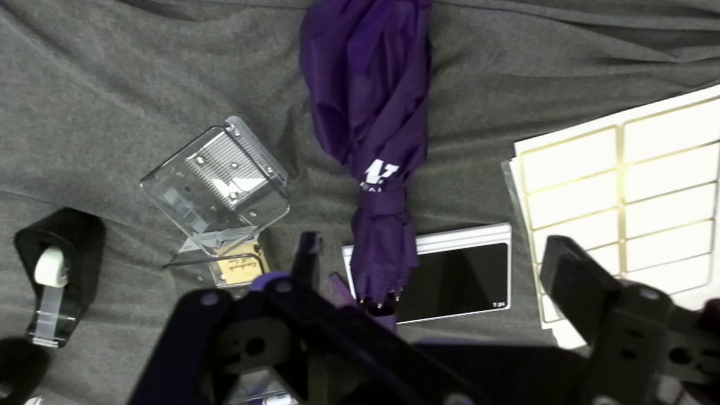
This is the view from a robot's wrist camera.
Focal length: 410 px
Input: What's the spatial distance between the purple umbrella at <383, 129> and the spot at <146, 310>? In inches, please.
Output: Approximately 16 in
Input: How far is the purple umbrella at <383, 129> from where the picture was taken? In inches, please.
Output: Approximately 14 in
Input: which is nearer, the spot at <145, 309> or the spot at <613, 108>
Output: The spot at <613, 108>
